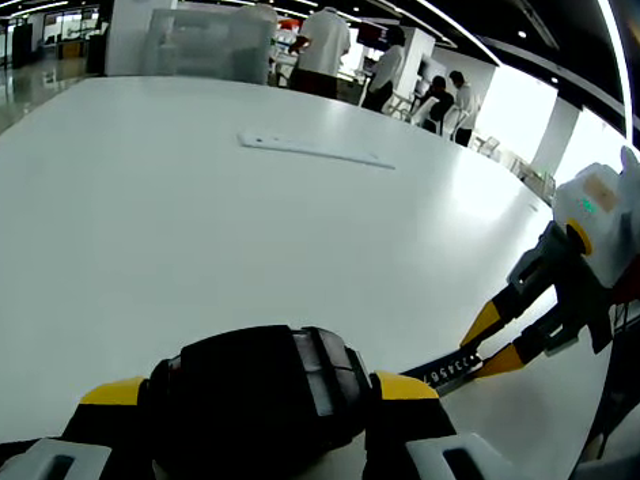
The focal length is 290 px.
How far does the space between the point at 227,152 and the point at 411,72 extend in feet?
19.003

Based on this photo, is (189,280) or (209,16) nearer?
(189,280)

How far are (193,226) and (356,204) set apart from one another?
187 mm

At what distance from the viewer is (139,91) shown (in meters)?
0.501

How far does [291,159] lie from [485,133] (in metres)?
6.086

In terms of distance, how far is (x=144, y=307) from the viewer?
155 millimetres

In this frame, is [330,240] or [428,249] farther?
[428,249]

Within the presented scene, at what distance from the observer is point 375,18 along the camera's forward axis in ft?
16.415

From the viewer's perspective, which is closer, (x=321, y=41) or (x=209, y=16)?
(x=209, y=16)

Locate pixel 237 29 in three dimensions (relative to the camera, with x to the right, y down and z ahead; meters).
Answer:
(-0.271, -0.778, 0.818)

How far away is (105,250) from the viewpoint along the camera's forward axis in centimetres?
17.4

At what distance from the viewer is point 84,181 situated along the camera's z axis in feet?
0.733

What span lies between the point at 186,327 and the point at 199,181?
0.174m

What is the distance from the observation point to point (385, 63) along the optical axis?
2.906m

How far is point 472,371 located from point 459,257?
16.0 cm

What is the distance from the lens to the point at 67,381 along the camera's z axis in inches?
3.86

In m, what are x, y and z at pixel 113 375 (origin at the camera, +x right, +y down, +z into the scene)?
(-0.110, 0.077, 0.115)

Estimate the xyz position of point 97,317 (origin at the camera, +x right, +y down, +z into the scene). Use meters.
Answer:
(-0.137, 0.050, 0.135)

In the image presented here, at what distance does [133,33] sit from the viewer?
2929mm

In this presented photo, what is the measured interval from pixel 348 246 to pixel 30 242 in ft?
0.946

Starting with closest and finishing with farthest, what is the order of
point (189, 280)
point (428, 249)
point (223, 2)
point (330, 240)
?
1. point (189, 280)
2. point (330, 240)
3. point (428, 249)
4. point (223, 2)

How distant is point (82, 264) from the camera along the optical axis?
6.17 inches

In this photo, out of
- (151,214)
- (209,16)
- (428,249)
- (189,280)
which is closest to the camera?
(189,280)
